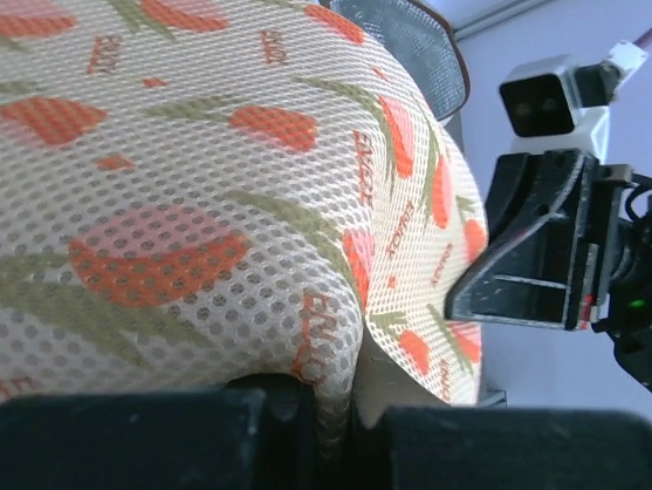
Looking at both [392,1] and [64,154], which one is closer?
[64,154]

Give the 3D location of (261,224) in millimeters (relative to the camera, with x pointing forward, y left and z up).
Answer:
(87, 12, 4)

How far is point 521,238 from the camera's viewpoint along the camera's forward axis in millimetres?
236

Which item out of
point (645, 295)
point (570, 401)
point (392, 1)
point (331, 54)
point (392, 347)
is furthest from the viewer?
point (392, 1)

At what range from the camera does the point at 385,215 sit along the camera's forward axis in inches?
5.73

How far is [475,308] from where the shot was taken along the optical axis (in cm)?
22.4

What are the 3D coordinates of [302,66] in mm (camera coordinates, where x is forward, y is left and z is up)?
(131, 7, 51)

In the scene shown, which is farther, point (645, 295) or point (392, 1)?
point (392, 1)

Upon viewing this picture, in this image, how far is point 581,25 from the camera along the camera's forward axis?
80.2cm

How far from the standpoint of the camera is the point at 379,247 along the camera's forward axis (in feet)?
0.500

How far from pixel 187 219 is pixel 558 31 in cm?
94.7

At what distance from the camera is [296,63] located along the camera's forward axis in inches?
5.16

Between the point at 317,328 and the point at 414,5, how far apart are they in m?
0.509

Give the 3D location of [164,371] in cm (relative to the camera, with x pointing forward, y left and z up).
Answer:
(7.7, 2.8, -2.2)

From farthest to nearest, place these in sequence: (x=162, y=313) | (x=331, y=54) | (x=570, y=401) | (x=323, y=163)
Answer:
(x=331, y=54), (x=323, y=163), (x=162, y=313), (x=570, y=401)

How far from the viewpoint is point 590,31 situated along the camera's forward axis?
792mm

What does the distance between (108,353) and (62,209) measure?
0.029 metres

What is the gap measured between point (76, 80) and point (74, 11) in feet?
0.098

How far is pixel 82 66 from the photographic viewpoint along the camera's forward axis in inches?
4.47

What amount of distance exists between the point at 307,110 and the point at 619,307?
279 mm

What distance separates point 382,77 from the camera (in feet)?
0.475

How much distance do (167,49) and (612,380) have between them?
0.852 meters

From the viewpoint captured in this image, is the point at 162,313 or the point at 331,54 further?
the point at 331,54
